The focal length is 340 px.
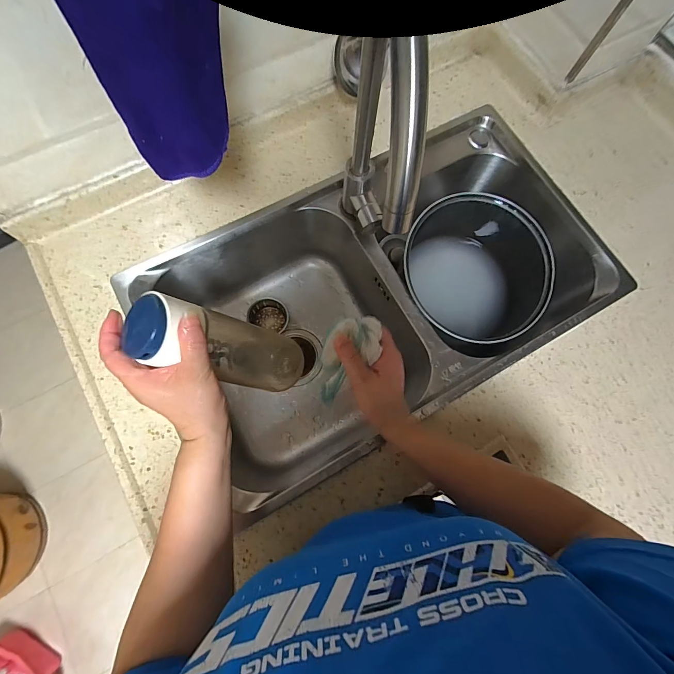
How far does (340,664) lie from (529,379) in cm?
42.1

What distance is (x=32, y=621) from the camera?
105.4cm

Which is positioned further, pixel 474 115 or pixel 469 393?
pixel 474 115

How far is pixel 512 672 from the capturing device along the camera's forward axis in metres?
0.15

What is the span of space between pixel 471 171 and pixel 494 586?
590 mm

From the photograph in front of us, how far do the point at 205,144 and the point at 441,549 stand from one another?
356mm

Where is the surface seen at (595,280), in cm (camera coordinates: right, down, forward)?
(40.0, -8.8, 52.2)

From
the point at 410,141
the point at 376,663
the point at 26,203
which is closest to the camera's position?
the point at 376,663

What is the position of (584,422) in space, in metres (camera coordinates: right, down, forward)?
(0.343, 0.119, 0.466)

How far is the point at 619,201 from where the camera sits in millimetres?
542

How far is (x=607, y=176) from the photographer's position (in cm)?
55.6

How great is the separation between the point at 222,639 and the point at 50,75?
0.55m

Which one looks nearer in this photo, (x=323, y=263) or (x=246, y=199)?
(x=246, y=199)

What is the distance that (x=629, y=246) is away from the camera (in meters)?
0.53

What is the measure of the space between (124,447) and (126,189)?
372 mm

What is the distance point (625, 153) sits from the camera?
56.4cm

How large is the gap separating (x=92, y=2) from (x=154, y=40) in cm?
3.3

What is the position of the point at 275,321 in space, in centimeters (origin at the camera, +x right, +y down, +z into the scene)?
(-12.0, -3.0, 66.1)

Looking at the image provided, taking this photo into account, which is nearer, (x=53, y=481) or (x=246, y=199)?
(x=246, y=199)

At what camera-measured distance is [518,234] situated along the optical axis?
0.55 m

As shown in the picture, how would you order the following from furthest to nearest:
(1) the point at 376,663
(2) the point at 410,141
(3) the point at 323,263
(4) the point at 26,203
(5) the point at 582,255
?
(3) the point at 323,263
(5) the point at 582,255
(4) the point at 26,203
(2) the point at 410,141
(1) the point at 376,663

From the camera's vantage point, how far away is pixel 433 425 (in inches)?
17.83

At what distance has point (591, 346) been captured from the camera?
0.49 metres
